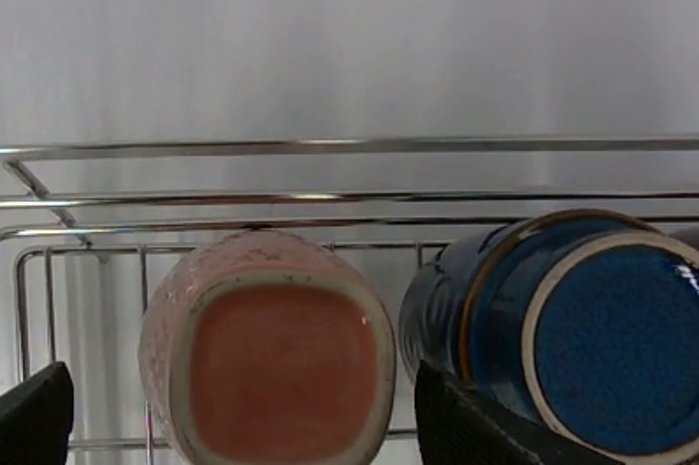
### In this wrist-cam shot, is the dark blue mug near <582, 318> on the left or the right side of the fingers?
Looks like right.

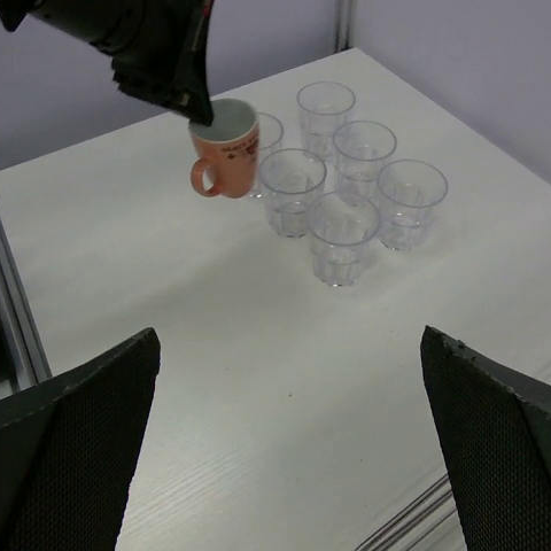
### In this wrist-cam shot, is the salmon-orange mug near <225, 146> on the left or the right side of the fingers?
Looks like left.

